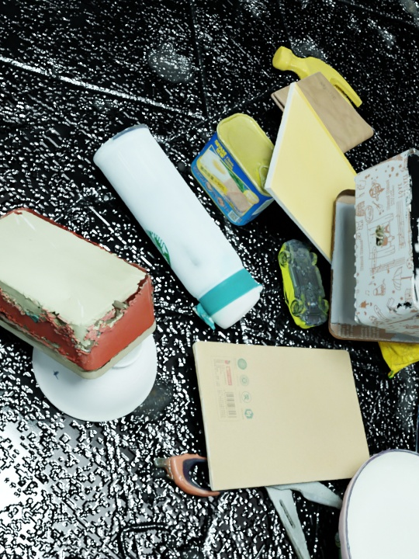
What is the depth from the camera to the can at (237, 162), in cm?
80.8
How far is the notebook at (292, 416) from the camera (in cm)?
74.9
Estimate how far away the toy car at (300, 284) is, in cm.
82.2
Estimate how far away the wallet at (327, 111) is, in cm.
91.7
